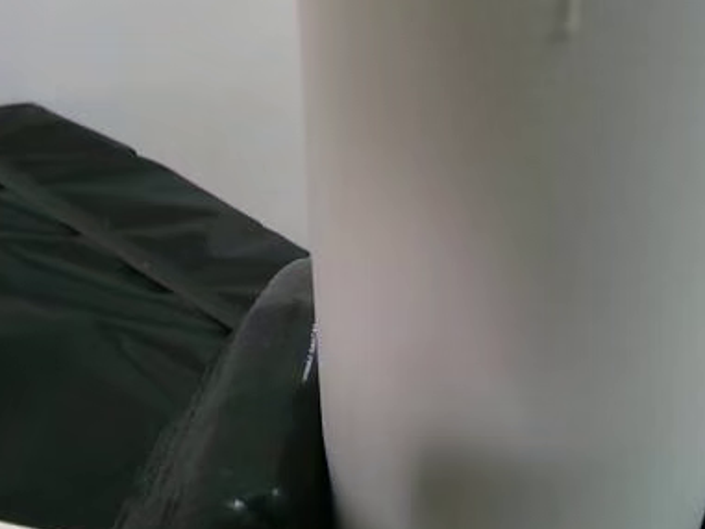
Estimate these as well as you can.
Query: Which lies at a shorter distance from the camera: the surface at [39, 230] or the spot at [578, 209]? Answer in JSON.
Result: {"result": "spot at [578, 209]"}
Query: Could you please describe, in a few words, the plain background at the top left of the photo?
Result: A plain, pale grey or white surface
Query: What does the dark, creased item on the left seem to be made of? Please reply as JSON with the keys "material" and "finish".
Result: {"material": "thin fabric or plastic sheeting", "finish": "slightly shiny"}
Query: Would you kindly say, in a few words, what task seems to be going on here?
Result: Unclear; the view is mostly blocked
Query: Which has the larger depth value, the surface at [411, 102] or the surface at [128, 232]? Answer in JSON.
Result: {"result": "surface at [128, 232]"}
